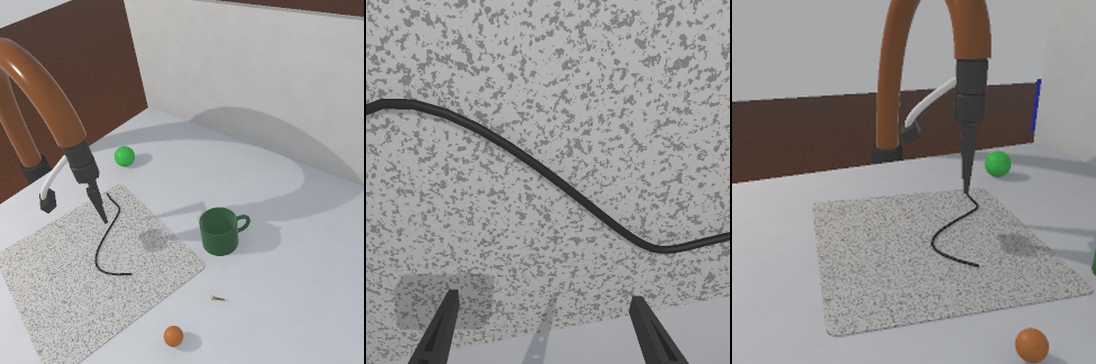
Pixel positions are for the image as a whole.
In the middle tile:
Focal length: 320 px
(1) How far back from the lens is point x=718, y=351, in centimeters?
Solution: 28.3 cm
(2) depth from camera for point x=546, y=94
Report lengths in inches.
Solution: 6.9 in
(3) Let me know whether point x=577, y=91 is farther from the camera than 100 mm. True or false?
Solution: True
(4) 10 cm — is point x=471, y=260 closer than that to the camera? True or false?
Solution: False
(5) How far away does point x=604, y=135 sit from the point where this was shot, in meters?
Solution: 0.187 m
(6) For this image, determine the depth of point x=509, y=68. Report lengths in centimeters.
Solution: 16.6 cm
